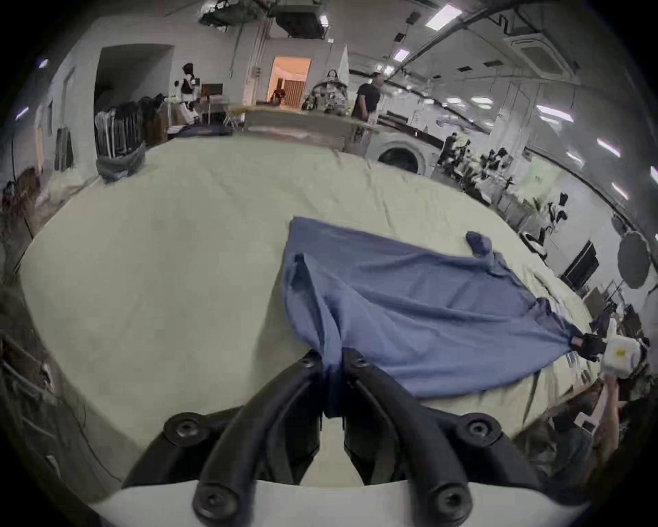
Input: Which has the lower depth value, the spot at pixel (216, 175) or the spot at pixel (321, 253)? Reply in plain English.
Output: Should be the spot at pixel (321, 253).
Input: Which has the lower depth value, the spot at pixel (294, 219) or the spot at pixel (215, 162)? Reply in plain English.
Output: Should be the spot at pixel (294, 219).
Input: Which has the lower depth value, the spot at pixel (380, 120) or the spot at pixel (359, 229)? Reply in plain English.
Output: Should be the spot at pixel (359, 229).
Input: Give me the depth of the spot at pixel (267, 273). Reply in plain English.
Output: 260 mm or so.
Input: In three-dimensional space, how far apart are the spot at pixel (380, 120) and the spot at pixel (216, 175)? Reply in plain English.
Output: I get 1301 mm.
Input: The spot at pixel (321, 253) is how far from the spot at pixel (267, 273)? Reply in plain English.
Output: Estimated: 84 mm.
